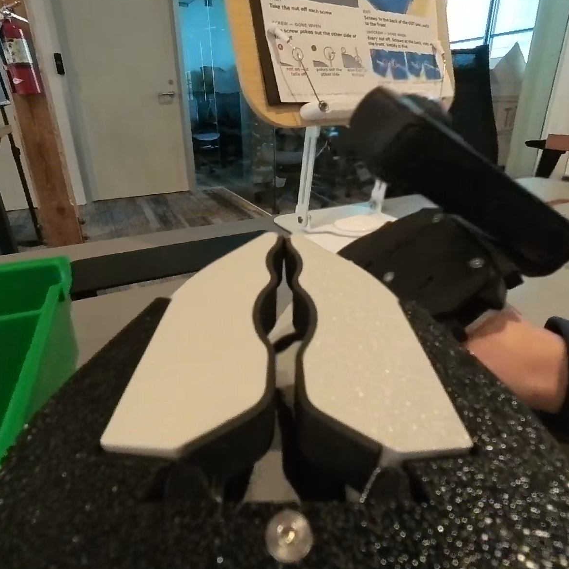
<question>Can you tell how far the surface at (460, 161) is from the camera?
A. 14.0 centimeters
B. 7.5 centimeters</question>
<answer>A</answer>
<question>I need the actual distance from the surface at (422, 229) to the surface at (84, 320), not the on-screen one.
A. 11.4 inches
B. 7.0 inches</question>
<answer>A</answer>
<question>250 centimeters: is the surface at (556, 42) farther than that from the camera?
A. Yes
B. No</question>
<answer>A</answer>
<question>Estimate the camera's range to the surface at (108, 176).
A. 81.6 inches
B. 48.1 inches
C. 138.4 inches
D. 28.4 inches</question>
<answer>C</answer>
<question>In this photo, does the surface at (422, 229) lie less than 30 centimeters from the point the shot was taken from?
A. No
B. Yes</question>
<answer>B</answer>
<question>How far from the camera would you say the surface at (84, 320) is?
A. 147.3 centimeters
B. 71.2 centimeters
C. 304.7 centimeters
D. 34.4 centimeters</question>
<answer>D</answer>
